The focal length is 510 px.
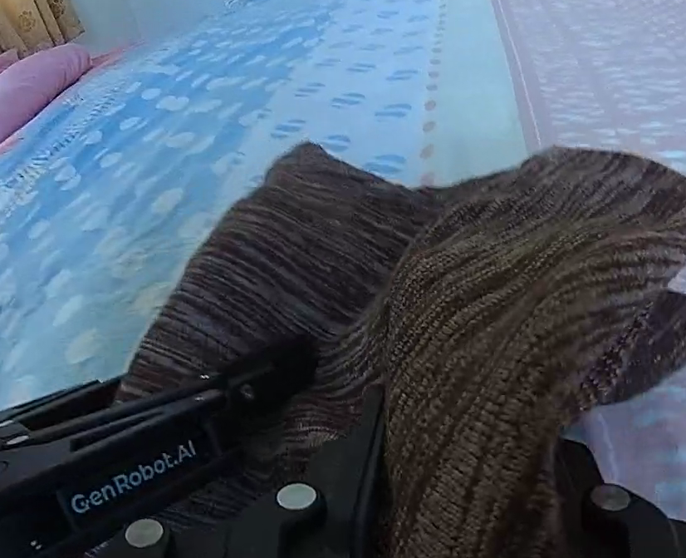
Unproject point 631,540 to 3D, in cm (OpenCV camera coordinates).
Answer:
(3.9, 3.8, 5.6)

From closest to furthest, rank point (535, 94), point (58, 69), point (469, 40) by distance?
point (535, 94)
point (469, 40)
point (58, 69)

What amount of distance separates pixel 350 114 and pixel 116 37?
225.5 cm

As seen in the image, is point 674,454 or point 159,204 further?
point 159,204

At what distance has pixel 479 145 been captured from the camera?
1.015ft

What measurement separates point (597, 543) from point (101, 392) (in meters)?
0.18

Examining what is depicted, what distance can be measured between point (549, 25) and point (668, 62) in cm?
16.1

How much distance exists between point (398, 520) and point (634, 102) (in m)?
0.33

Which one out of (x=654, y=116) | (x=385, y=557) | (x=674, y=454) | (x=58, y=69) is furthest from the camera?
(x=58, y=69)

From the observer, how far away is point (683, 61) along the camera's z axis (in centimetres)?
32.3

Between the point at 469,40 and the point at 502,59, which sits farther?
the point at 469,40

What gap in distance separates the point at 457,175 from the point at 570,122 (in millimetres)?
91

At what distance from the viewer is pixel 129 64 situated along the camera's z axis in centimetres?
104.6

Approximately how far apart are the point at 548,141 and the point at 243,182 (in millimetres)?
214

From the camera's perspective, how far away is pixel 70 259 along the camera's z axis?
0.39 metres

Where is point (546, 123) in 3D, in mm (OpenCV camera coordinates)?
(132, -103, 306)

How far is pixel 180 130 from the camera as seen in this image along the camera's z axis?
513 millimetres

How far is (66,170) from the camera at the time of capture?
581 millimetres

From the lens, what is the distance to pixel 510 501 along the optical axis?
0.228 feet

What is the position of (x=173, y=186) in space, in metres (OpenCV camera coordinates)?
(-0.143, -0.074, 0.404)

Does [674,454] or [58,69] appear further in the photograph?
[58,69]

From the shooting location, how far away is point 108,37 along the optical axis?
1996 mm

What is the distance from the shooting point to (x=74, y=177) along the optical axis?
549mm
